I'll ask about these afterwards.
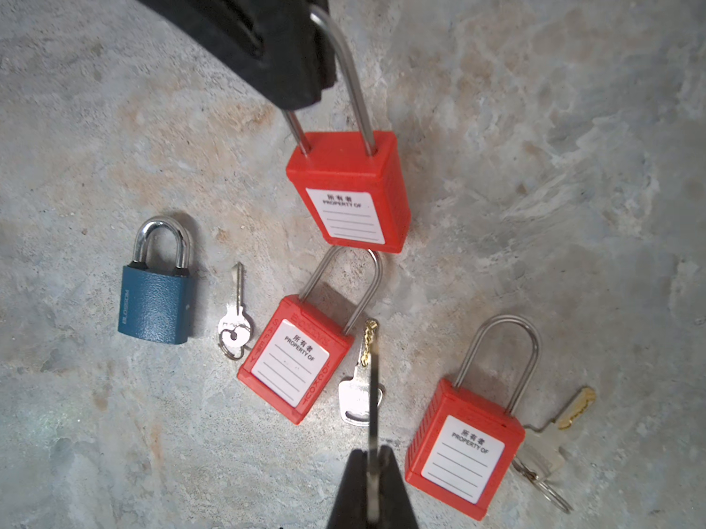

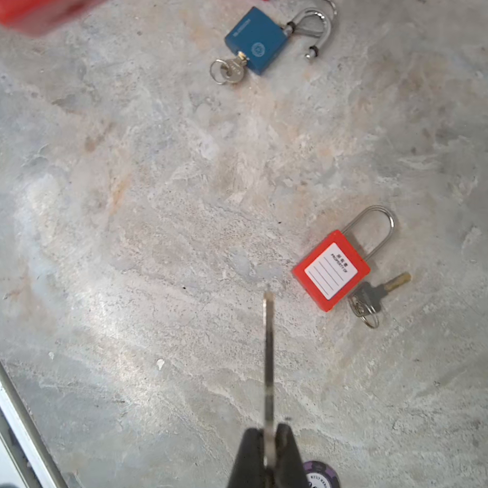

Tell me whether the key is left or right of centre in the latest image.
right
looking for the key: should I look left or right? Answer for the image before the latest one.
left
